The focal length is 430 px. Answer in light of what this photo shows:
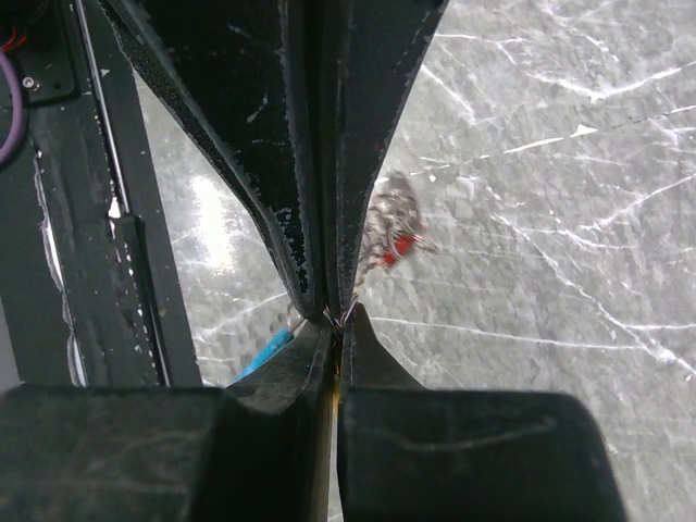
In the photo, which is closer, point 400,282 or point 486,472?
point 486,472

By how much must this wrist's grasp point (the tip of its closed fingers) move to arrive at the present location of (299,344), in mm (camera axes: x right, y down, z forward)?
(-8, 2, -45)

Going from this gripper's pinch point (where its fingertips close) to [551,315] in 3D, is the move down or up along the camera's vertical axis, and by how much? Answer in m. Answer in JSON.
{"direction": "down", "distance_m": 0.036}

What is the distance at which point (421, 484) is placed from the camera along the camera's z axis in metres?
0.030

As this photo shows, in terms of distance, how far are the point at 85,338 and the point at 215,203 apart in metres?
0.169

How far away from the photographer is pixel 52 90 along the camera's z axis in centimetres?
39.7

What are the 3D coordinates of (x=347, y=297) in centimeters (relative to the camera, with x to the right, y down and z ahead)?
(-0.2, 1.0, 11.1)

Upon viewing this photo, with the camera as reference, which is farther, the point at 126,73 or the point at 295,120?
the point at 126,73

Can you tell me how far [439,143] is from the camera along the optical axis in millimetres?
417

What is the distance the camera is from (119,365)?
1.263 feet

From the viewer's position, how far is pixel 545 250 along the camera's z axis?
41.4 cm

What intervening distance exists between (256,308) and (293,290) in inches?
12.07

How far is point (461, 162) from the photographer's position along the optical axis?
41.6 cm

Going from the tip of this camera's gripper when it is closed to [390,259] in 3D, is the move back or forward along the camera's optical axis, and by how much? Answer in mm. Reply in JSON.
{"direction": "forward", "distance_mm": 257}

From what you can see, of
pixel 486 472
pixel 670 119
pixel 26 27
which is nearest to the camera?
pixel 486 472

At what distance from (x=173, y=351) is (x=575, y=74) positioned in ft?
1.571

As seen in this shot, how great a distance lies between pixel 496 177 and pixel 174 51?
1.327 feet

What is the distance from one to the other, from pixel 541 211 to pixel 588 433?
422mm

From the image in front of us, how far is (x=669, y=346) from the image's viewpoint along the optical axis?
0.412 meters

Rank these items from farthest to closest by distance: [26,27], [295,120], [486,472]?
1. [26,27]
2. [295,120]
3. [486,472]

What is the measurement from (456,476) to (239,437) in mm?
22

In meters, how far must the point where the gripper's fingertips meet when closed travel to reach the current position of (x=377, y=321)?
0.256

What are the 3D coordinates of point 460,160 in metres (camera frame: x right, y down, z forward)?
(0.102, -0.096, 0.417)

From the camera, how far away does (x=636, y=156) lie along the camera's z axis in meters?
0.426

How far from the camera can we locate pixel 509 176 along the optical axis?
16.45 inches

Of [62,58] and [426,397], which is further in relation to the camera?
[62,58]

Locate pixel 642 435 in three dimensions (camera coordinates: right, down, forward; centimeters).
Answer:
(27.3, 16.9, 40.4)
